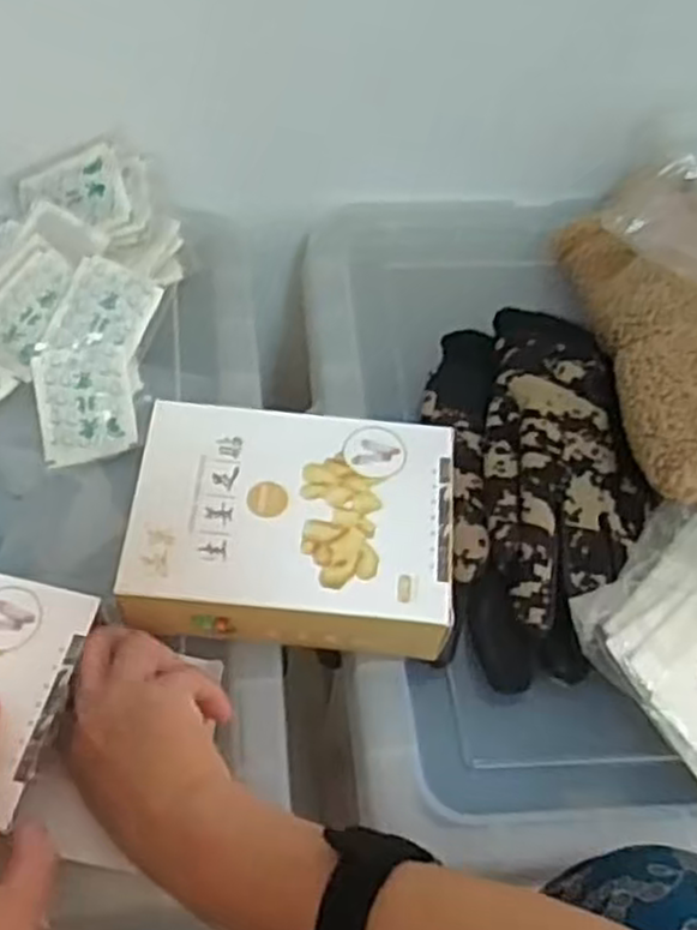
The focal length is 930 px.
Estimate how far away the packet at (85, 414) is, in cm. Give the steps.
Edge pixels: (84, 346), (84, 464)
Physical size ≈ 7.6 cm
Size in the image = 464 - 346 = 118 px
Distance = focal length * physical size / size in the image = 930 * 7.6 / 118 = 59.9 cm
